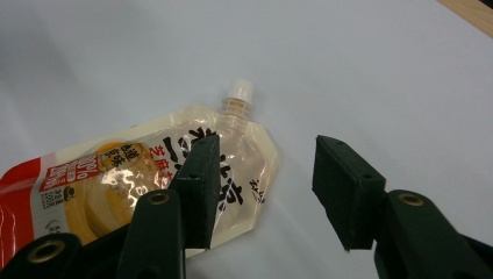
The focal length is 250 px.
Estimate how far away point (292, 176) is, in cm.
17.2
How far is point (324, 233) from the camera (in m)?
0.157
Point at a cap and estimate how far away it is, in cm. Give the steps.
Location: (242, 86)
Endpoints: (230, 86), (251, 93)
Span in pixels = sqrt((251 - 230)^2 + (93 - 86)^2) = 22 px
True span: about 1.5 cm
Distance = focal length * true span / span in pixels = 250 * 1.5 / 22 = 17.0 cm
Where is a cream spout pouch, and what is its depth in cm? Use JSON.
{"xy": [71, 192], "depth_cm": 13.5}
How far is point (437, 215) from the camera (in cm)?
6.2
